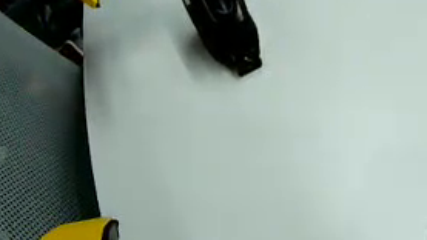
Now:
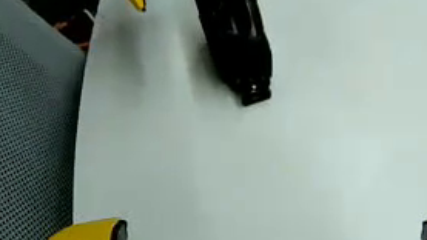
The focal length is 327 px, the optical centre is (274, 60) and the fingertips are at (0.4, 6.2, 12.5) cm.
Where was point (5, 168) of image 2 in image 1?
[23, 174]
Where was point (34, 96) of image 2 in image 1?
[40, 107]
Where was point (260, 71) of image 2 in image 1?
[249, 44]
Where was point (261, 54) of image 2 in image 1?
[248, 31]
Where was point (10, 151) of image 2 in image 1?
[25, 158]
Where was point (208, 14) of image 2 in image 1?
out of view
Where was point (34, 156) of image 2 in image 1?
[49, 161]
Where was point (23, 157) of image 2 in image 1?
[39, 163]
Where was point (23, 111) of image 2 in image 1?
[32, 121]
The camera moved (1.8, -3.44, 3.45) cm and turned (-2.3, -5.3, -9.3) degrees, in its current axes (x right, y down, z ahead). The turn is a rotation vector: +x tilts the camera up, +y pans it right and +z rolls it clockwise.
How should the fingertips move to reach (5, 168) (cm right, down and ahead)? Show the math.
In image 1: (23, 174)
Lens distortion: too large to triangulate
Depth by eye ~ 18.5 cm
Right of the camera ~ -21.6 cm
Down from the camera ~ 8.7 cm
Offset = (right, down, depth) - fingertips = (-21.6, 8.7, 18.5) - (0.4, 6.2, 12.5) = (-22.0, 2.5, 6.0) cm
Between the fingers? no
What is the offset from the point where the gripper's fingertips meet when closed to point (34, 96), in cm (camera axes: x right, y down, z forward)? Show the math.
In image 1: (40, 107)
Lens distortion: too large to triangulate
Depth by eye ~ 25.2 cm
Right of the camera ~ -23.1 cm
Down from the camera ~ 3.4 cm
Offset = (right, down, depth) - fingertips = (-23.1, 3.4, 25.2) - (0.4, 6.2, 12.5) = (-23.5, -2.8, 12.7) cm
Between the fingers? no
